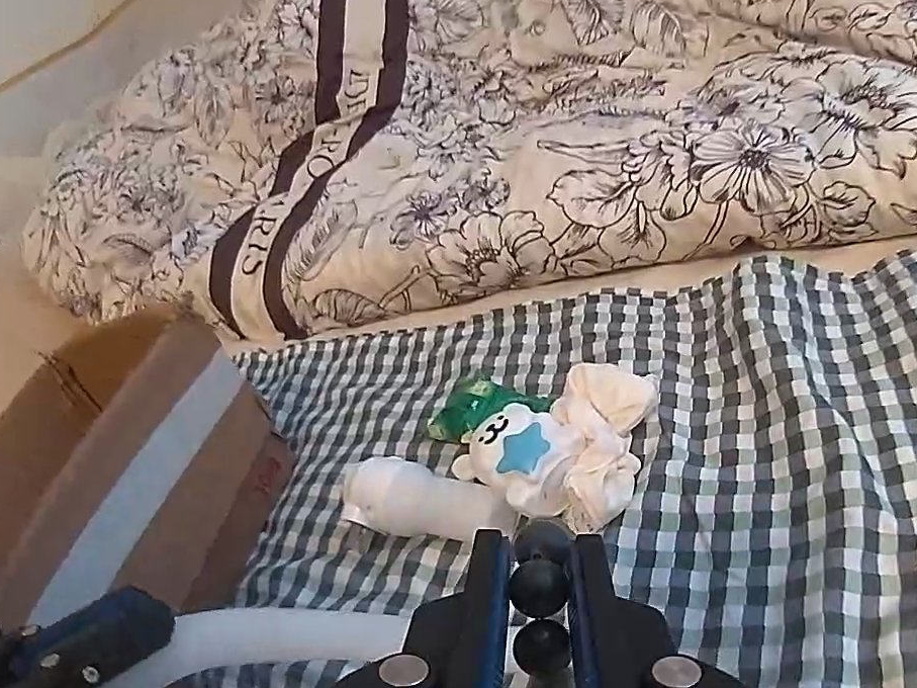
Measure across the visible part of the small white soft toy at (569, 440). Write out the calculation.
Physical span ≈ 7.9 cm
Edge pixels: (493, 414), (640, 464)
Span in the image = sqrt((640 - 493)^2 + (464 - 414)^2) = 155 px
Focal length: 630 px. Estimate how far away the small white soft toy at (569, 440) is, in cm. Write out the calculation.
Distance = focal length * physical span / span in the image = 630 * 7.9 / 155 = 32.1 cm
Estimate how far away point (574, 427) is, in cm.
30.6
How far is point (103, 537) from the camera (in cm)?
26.4
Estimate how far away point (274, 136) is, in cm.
75.3
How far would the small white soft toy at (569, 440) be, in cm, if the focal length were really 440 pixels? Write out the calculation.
Distance = focal length * physical span / span in the image = 440 * 7.9 / 155 = 22.4 cm
